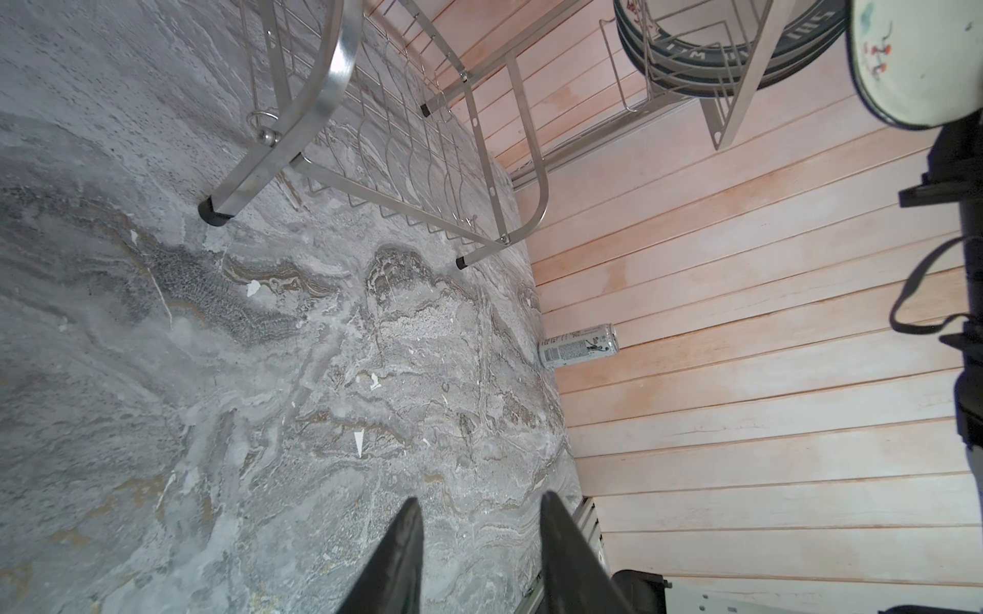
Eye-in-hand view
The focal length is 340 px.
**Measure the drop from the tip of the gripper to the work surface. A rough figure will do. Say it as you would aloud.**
Seven inches.

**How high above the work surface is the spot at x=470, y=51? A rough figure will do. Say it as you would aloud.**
Three inches.

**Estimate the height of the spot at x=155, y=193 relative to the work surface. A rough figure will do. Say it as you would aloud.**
Zero inches.

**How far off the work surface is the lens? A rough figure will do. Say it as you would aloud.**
Nine inches.

